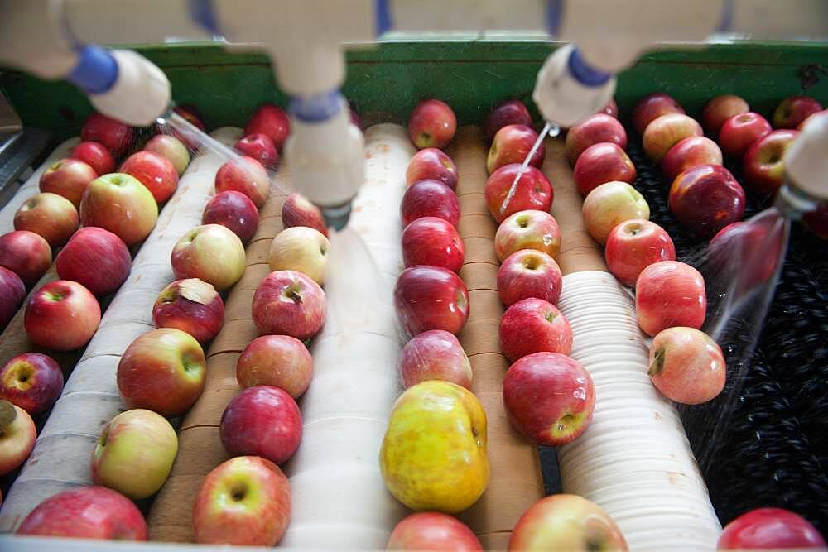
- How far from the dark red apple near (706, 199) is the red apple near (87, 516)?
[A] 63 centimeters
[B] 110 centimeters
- A
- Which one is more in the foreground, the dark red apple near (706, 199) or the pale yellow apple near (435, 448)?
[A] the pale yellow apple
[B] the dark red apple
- A
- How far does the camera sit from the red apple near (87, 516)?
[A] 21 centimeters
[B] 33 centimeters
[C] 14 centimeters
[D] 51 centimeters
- D
